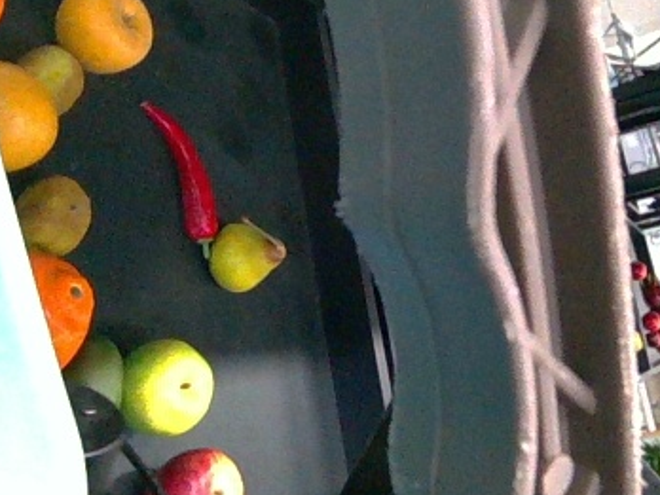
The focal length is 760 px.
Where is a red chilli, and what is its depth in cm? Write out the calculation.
Position in the image: (184, 173)
Edges: (164, 108), (209, 239)
Size in pixels = √((209 - 164)² + (239 - 108)²) = 139 px
Real size ≈ 14.2 cm
Depth = focal length × real size / size in pixels = 760 × 14.2 / 139 = 77.6 cm
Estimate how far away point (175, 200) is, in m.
0.767
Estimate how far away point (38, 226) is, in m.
0.567
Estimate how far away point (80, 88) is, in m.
0.638
